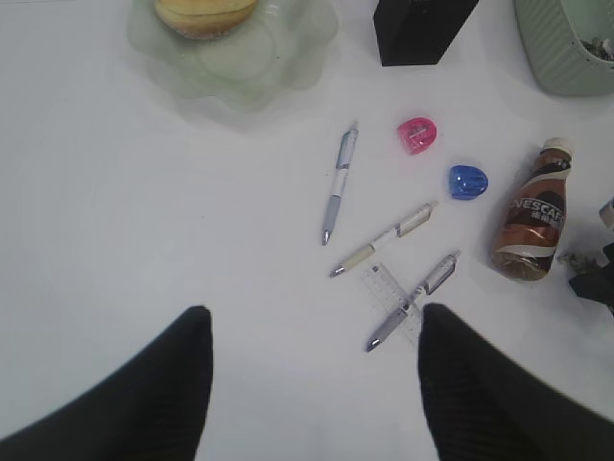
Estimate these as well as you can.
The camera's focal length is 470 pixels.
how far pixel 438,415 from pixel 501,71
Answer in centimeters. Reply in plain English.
A string stretched from pixel 438,415 to pixel 501,71 would measure 56.9 centimeters.
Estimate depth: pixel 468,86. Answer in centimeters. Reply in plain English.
Relative to the camera, pixel 468,86 sits at a depth of 57.5 centimeters.
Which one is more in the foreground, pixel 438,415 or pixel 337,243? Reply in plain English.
Between pixel 337,243 and pixel 438,415, the nearer to the camera turns out to be pixel 438,415.
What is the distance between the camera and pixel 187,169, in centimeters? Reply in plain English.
Measured from the camera, pixel 187,169 is 50.0 centimeters away.
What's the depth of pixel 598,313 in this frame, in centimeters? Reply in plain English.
As far as I can tell, pixel 598,313 is 51.8 centimeters from the camera.
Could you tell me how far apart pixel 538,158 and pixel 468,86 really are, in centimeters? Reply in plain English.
Between pixel 538,158 and pixel 468,86, the distance is 12.0 centimeters.
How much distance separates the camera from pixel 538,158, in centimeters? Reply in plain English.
The estimated depth of pixel 538,158 from the camera is 53.0 centimeters.
